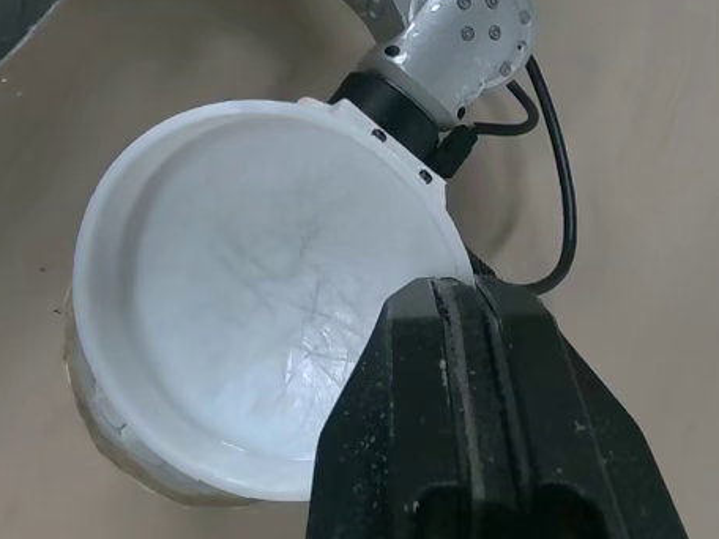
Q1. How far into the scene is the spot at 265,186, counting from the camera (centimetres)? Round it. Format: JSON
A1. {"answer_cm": 11}

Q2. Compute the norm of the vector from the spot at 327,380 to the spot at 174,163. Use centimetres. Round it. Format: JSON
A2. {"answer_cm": 4}

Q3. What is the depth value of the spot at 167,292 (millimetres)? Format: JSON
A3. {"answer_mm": 107}

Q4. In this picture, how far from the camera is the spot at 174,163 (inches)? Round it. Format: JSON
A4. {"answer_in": 4}

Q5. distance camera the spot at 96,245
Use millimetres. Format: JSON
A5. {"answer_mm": 99}

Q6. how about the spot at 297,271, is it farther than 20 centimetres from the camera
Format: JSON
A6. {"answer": false}

